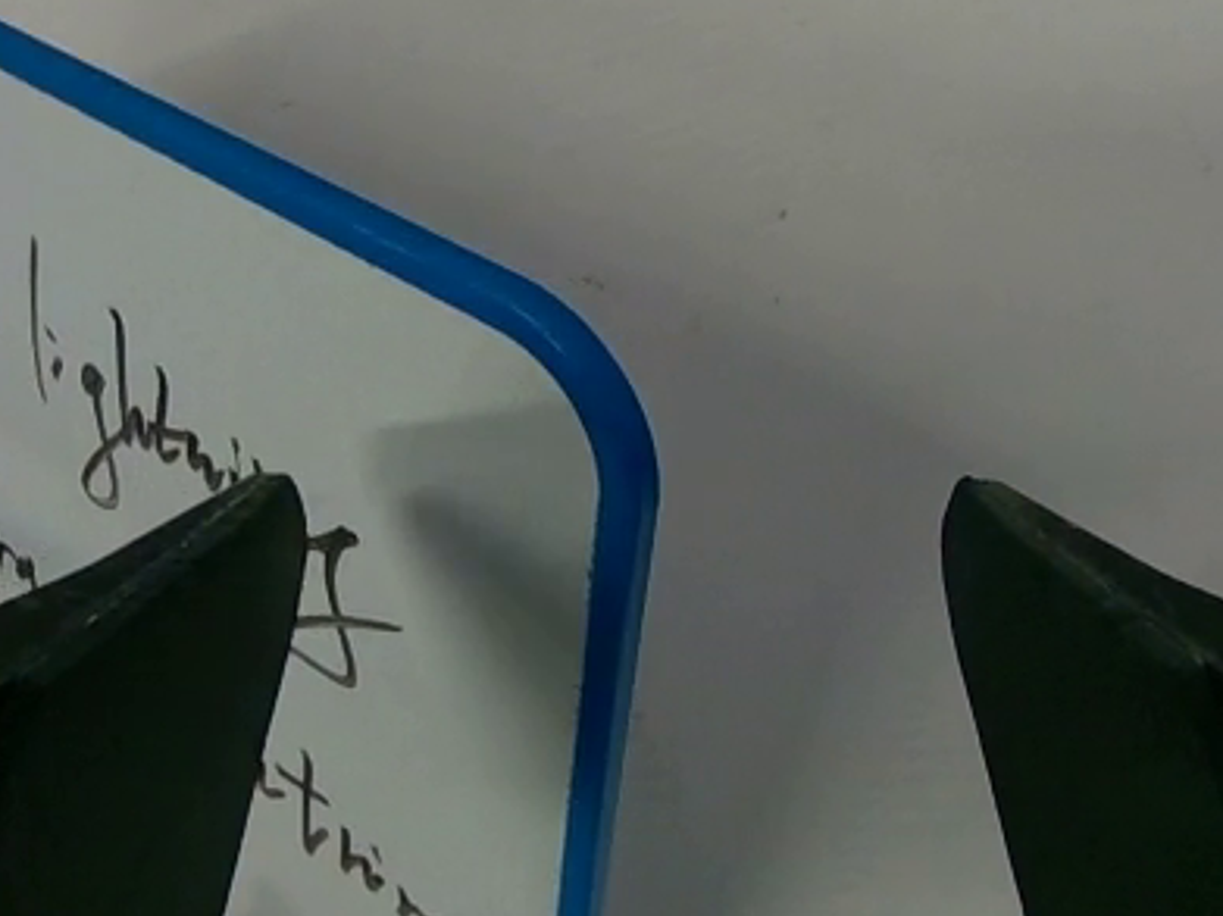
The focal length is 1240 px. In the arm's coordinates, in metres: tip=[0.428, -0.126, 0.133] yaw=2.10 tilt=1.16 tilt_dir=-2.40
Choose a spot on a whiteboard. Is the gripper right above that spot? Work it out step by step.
Whiteboard: at (35, 311)
Where the gripper would land: (598, 484)
Error right in the picture ~ -0.108 m
Error up in the picture ~ 0.034 m
Picture right, in the arm's axes = (cos(yaw), sin(yaw)) = (cos(2.10), sin(2.10)) = (-0.505, 0.863)
Picture up, in the arm's axes = (-sin(yaw), cos(yaw)) = (-0.863, -0.505)
Move = error right * picture right + error up * picture up = -0.108 * (-0.505, 0.863) + 0.034 * (-0.863, -0.505) = (0.025, -0.110) m
New position = tip + move = (0.428, -0.126) + (0.025, -0.110) = (0.453, -0.236) m
Distance to move = sqrt(0.025**2 + (-0.110)**2) = 0.113 m
Lined up (within 0.02 m)? 0.113 >= 0.02, so no
